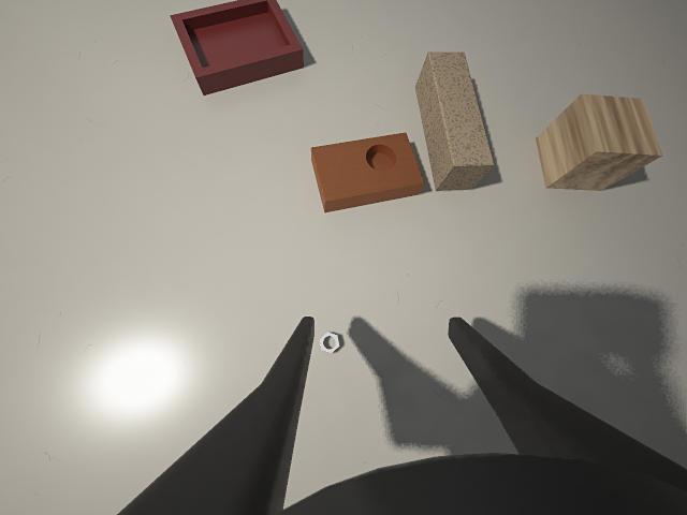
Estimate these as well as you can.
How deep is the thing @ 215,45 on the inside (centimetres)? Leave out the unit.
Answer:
0.8
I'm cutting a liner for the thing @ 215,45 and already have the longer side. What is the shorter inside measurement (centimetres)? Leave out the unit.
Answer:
4.4
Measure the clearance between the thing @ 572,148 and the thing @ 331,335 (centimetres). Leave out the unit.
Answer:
17.3
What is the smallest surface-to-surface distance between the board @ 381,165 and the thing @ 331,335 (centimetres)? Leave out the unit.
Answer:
7.2
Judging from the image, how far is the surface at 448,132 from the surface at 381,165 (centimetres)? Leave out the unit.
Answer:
4.3
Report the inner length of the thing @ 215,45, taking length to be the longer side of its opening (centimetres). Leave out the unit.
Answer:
6.1
